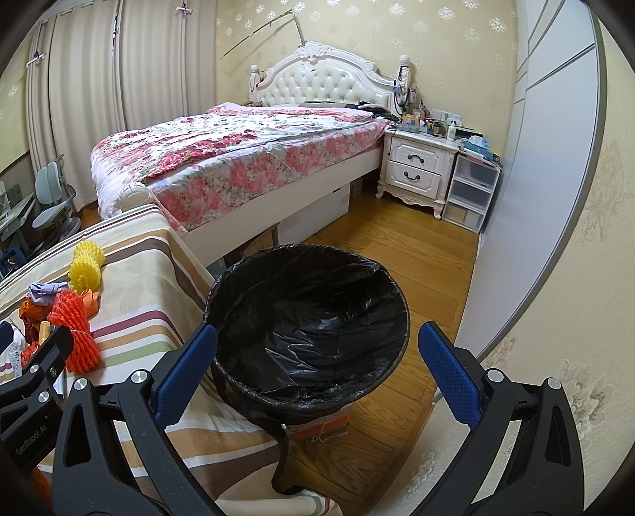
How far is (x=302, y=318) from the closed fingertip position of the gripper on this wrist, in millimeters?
318

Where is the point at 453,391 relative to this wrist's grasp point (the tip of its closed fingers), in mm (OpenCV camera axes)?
(48, 13, -60)

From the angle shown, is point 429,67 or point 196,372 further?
point 429,67

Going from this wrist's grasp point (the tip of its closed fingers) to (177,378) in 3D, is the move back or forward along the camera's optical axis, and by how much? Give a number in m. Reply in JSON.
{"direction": "back", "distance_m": 0.062}

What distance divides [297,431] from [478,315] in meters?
0.646

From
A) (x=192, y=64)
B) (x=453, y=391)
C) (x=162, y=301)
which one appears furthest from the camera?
(x=192, y=64)

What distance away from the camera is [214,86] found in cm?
241.4

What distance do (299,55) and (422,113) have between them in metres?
1.362

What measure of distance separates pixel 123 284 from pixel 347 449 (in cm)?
71.3

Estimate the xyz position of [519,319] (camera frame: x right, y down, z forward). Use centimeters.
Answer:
(36.5, 11.5, 32.2)

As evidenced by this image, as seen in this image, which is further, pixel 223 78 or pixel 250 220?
pixel 223 78

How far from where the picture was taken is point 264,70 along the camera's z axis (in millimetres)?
2202

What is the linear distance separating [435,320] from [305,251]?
2.617ft

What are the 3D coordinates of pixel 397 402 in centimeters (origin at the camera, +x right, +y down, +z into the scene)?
(26.1, 48.3, 67.5)

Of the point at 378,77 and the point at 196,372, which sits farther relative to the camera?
the point at 378,77

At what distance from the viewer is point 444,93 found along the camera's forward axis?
1.431 m

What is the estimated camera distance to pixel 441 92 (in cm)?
143.6

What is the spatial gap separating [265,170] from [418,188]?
1.159 metres

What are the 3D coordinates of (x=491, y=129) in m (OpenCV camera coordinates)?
(1.334, -0.984, 1.349)

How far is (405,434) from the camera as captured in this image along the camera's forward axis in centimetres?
58.0

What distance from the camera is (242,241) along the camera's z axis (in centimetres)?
93.2

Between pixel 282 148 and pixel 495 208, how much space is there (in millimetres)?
1318

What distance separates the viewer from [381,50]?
1472mm

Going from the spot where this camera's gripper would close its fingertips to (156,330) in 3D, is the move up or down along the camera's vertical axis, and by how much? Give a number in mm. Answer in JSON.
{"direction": "down", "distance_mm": 34}

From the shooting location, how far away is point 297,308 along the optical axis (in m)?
0.438

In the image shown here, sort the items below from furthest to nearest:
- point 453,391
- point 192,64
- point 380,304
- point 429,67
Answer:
1. point 192,64
2. point 429,67
3. point 380,304
4. point 453,391

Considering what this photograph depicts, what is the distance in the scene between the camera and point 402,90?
1.537m
